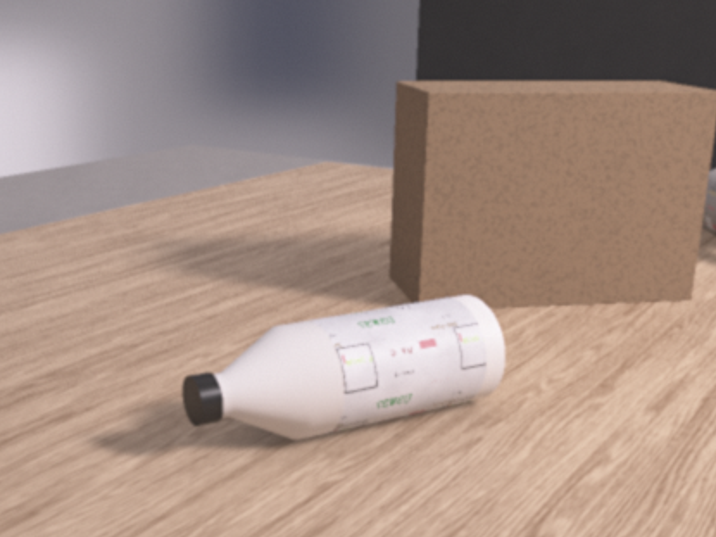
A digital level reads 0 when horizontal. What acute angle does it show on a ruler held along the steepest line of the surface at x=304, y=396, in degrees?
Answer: 85 degrees
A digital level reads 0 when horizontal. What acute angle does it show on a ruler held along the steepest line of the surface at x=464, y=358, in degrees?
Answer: 77 degrees
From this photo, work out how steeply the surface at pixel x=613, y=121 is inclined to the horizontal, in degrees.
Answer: 90 degrees
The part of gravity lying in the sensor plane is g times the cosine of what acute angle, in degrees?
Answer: 15 degrees
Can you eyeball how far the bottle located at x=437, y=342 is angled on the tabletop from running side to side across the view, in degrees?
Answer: 32 degrees
